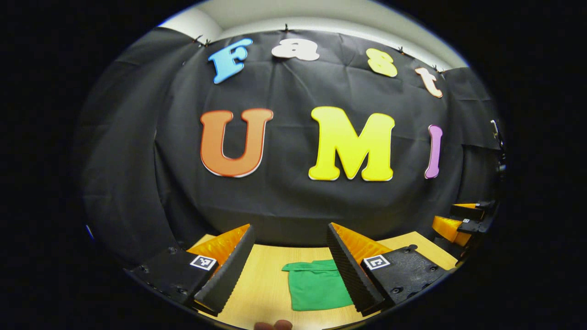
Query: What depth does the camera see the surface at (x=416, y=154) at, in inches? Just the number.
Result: 17.7
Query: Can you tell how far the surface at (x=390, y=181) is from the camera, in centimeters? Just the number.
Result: 46.8
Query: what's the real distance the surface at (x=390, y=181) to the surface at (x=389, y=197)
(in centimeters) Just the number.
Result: 7.2
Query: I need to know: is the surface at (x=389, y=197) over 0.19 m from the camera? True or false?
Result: True.
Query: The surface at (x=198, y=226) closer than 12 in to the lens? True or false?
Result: False.
